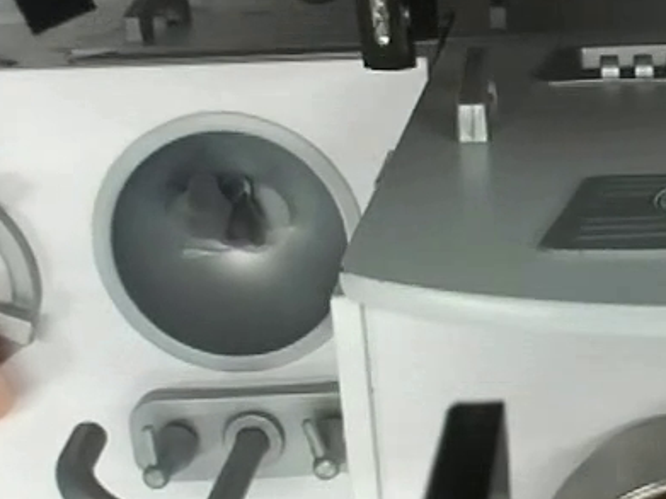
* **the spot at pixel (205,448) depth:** 803 millimetres
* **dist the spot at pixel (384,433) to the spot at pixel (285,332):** 407 millimetres
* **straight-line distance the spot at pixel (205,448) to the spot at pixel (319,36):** 277 millimetres
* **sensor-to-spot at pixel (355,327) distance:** 388 millimetres
